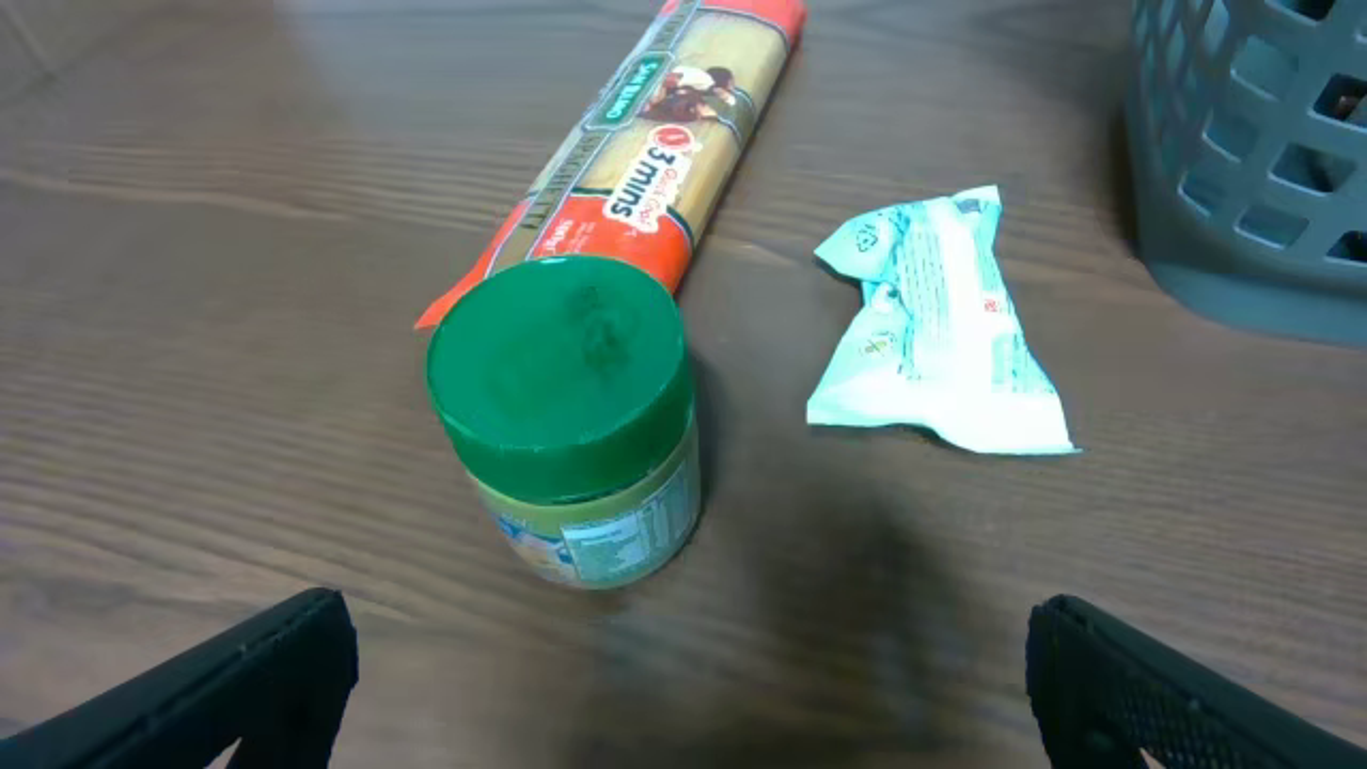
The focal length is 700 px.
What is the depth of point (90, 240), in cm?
34.9
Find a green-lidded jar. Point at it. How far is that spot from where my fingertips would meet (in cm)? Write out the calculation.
Where the fingertips would meet: pixel (680, 630), depth: about 9.5 cm
Green-lidded jar: pixel (558, 355), depth: about 17.1 cm
Ahead = object depth - fingertip depth = 17.1 - 9.5 = 7.6 cm
Right of the fingertips: about -3.1 cm
Down from the fingertips: about -4.1 cm
Straight-line distance = sqrt(ahead^2 + right^2 + down^2) = sqrt(7.6^2 + (-3.1)^2 + (-4.1)^2) = 9.2 cm
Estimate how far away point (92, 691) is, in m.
0.207
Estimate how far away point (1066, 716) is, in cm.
8.5
